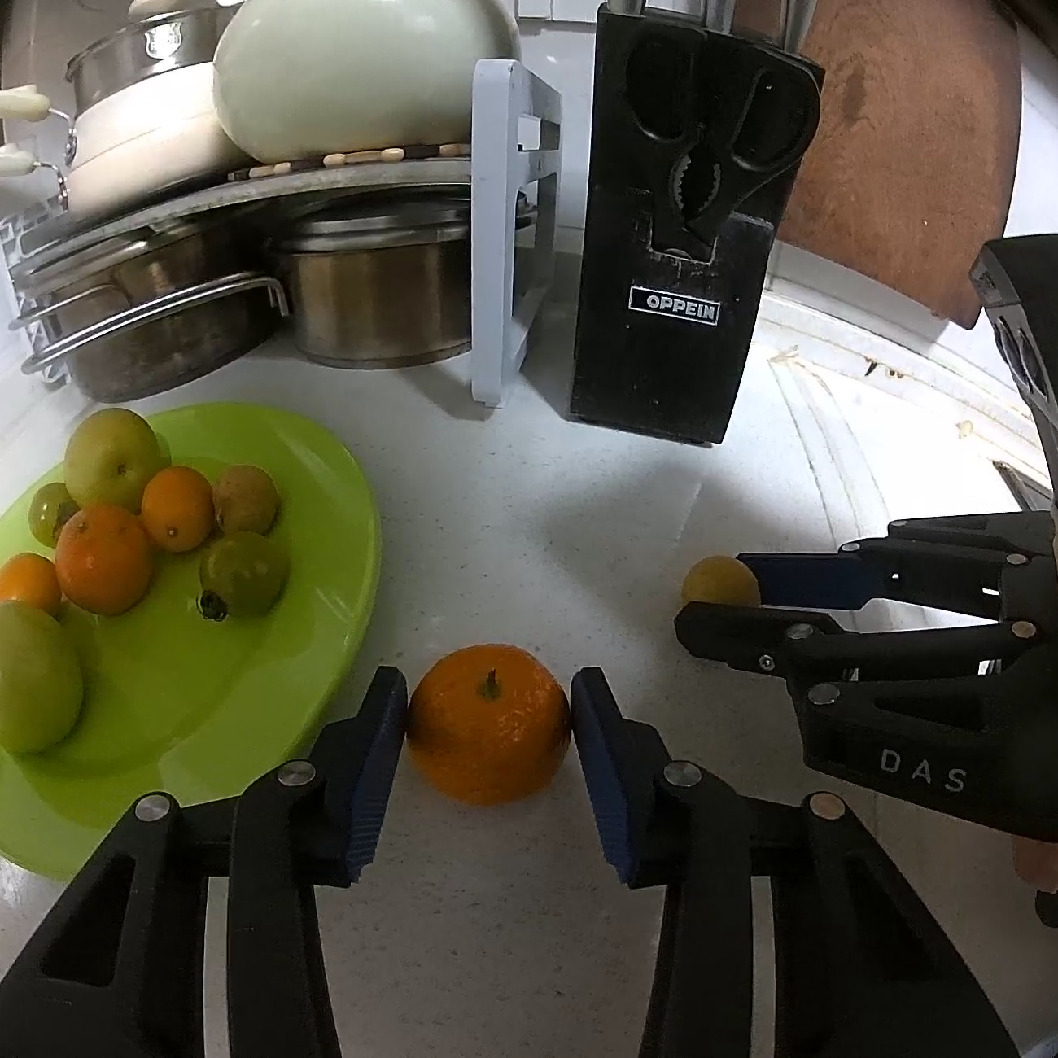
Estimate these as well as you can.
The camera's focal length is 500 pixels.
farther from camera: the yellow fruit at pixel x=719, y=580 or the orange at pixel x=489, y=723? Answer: the yellow fruit
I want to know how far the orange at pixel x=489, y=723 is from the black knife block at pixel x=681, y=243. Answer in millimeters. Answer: roughly 202 millimeters
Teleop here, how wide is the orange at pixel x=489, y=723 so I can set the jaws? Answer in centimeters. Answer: roughly 3.7 centimeters
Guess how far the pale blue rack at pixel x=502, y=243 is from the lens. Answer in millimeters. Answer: roughly 168 millimeters
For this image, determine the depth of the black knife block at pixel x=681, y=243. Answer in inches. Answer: roughly 6.9 inches
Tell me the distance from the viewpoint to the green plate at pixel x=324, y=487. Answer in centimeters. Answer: roughly 18.4 centimeters
